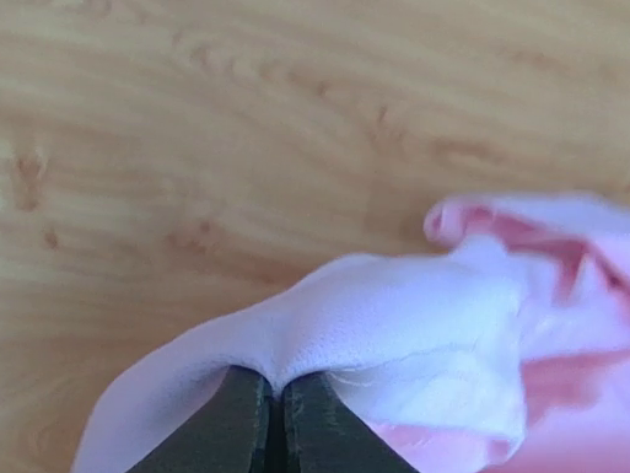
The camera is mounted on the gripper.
The point at (162, 251) appears at a camera distance of 15.9 in.
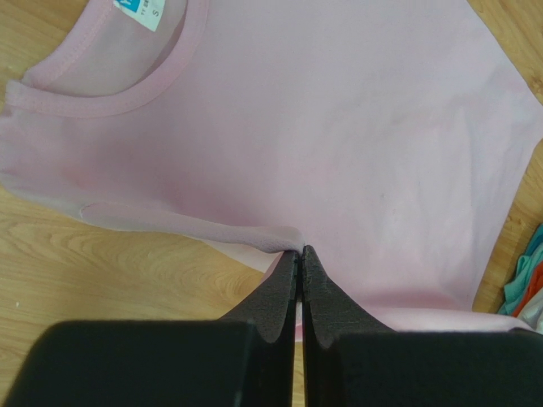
The point at (304, 268) appears at a camera distance of 4.6 in.
